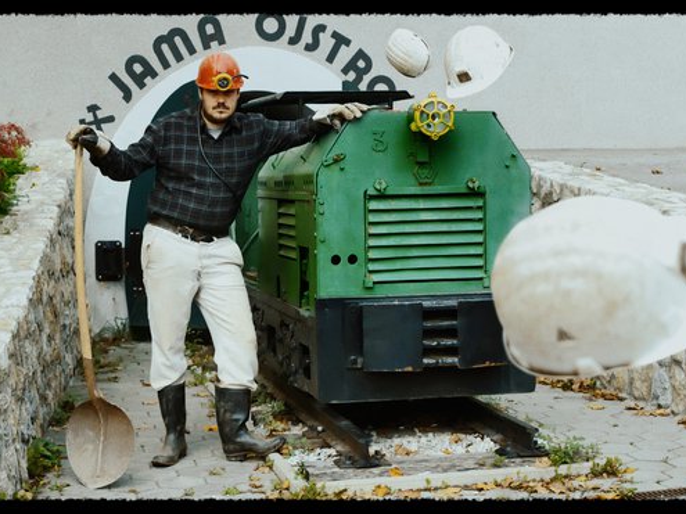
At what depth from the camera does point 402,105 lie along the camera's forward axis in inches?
418

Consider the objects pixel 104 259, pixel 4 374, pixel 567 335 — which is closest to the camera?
pixel 567 335

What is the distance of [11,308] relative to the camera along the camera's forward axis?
19.9 feet

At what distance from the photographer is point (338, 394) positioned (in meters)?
6.12

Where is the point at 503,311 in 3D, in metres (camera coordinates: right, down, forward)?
(0.26, 0.09, 1.89)

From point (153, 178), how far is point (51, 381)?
2.93m

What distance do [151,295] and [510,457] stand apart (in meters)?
2.09

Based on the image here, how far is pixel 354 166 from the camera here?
6093 millimetres

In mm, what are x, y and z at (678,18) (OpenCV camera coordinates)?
(3187, -2267, 11326)

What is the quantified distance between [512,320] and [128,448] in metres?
4.25

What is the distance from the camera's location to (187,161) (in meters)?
6.33

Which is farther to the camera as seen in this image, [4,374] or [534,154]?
[534,154]

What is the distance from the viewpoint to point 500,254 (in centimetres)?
190

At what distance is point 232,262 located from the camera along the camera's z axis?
643 centimetres

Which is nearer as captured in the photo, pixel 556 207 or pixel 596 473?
pixel 556 207

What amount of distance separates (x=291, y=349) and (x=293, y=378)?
6.9 inches

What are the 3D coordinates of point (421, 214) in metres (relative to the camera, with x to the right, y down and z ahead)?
(0.41, -0.23, 6.21)

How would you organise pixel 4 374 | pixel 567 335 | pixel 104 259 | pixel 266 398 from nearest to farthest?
1. pixel 567 335
2. pixel 4 374
3. pixel 266 398
4. pixel 104 259

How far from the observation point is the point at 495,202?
20.7 ft

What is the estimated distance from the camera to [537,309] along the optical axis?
181 cm

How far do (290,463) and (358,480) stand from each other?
54 centimetres

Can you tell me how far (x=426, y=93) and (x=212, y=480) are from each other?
5.70m
